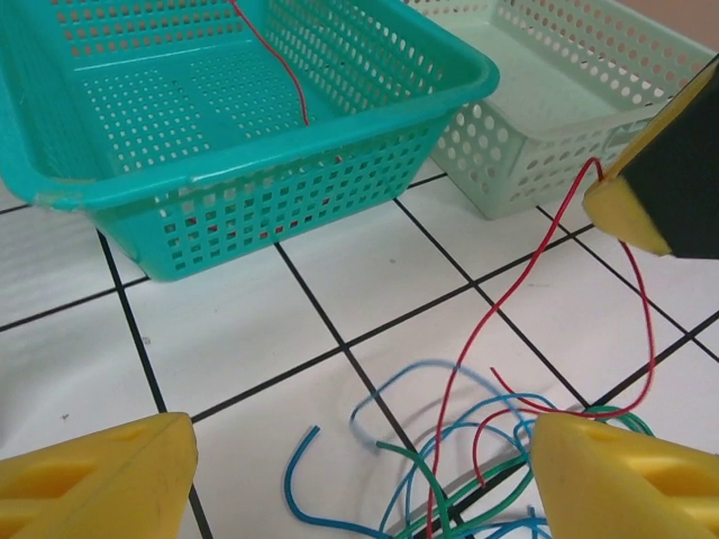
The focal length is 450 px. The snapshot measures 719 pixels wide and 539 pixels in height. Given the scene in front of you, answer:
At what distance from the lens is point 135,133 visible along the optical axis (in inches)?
14.22

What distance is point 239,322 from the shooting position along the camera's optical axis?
26.0cm

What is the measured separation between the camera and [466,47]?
281 millimetres

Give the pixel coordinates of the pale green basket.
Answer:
(539, 125)

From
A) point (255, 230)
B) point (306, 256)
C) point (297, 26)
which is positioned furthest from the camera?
point (297, 26)

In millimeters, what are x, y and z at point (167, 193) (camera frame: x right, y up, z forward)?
(-85, 35, 198)

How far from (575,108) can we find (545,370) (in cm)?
32.0

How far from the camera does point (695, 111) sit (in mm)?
122

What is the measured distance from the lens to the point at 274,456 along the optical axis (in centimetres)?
21.4

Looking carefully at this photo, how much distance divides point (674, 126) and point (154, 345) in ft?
0.822

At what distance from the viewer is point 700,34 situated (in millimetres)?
504

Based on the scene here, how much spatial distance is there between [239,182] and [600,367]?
0.755 feet

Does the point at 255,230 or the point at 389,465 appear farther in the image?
the point at 255,230

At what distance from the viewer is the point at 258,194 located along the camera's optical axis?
236 millimetres

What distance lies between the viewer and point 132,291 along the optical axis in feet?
0.876

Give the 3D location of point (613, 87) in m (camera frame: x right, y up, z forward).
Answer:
(0.266, 0.192, 0.456)

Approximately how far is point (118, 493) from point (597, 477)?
0.075m

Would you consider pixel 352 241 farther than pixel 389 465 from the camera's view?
Yes
